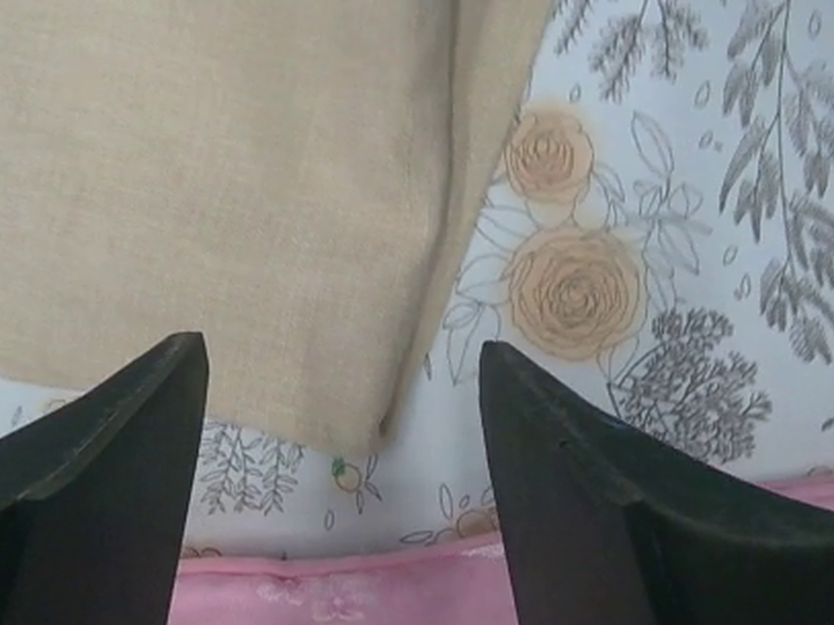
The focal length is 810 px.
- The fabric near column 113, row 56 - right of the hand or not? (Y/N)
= N
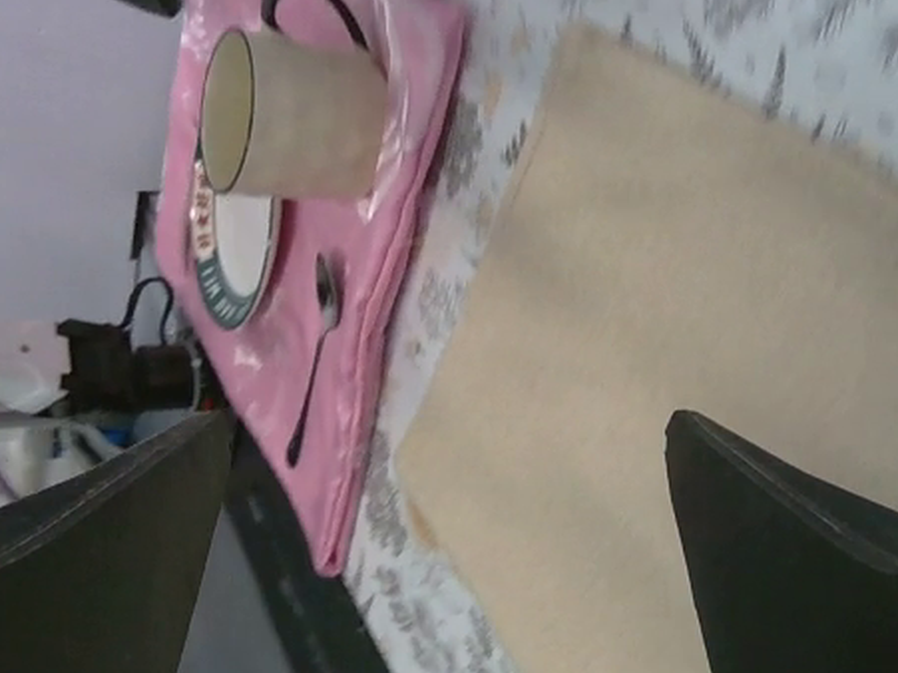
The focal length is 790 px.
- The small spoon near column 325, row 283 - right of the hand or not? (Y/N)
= N
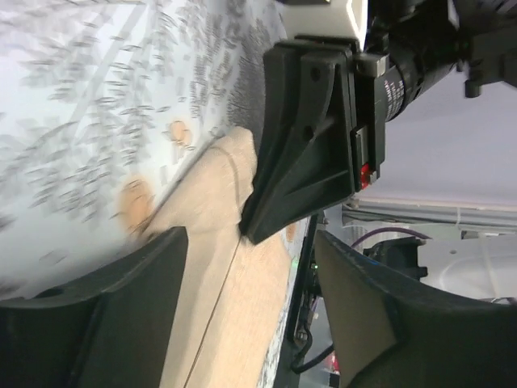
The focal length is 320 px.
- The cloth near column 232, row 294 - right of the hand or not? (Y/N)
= N
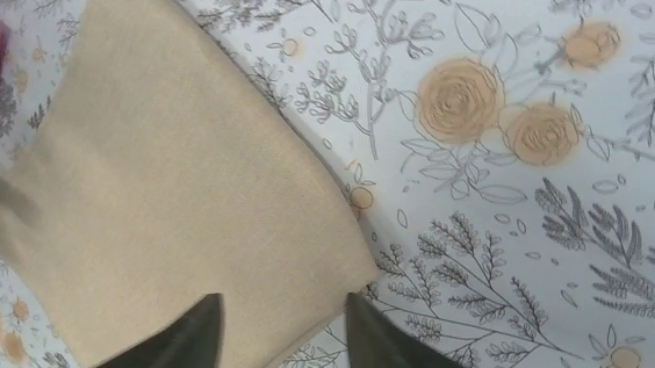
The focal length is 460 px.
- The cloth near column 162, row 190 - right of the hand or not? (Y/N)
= N
